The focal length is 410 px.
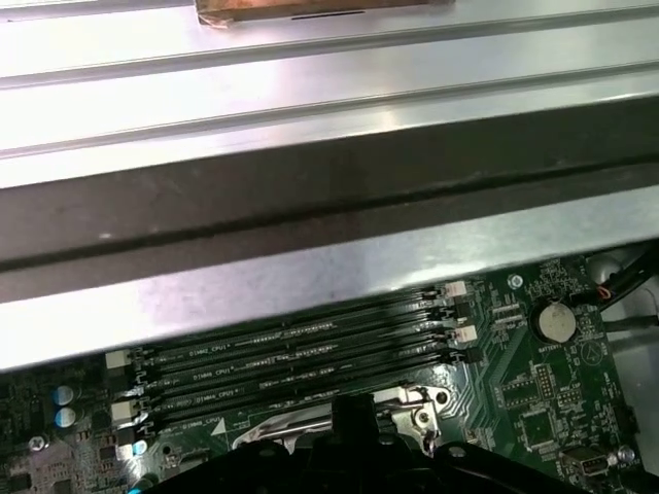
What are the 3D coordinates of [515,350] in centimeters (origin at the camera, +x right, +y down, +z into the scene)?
(9.4, 4.9, 20.5)

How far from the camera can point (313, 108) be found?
0.235 meters

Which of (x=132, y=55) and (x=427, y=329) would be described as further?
(x=132, y=55)

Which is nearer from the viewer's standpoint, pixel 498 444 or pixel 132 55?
pixel 498 444

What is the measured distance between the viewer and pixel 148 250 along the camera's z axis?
0.043 metres

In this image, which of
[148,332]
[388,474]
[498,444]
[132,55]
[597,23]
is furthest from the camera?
[597,23]

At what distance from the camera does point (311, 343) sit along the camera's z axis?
191mm

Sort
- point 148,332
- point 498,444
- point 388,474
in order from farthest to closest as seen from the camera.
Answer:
point 498,444
point 388,474
point 148,332

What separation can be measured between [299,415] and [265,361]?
0.029 m

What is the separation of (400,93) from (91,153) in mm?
176

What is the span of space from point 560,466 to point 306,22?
27.7 centimetres

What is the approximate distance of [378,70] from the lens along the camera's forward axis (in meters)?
0.243

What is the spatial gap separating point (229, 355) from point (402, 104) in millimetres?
171

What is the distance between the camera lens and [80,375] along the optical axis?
0.583ft

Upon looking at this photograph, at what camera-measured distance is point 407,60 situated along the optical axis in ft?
0.808

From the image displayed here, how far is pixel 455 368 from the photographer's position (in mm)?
199

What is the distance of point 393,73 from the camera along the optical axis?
24.4 centimetres

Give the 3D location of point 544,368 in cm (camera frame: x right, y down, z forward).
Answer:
(11.0, 5.9, 20.5)

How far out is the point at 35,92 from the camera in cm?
21.4

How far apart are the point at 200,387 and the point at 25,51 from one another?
0.202 metres

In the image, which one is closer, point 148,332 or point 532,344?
point 148,332

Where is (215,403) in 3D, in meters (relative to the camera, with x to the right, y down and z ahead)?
(-0.050, 0.068, 0.182)

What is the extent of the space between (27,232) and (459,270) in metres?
0.047
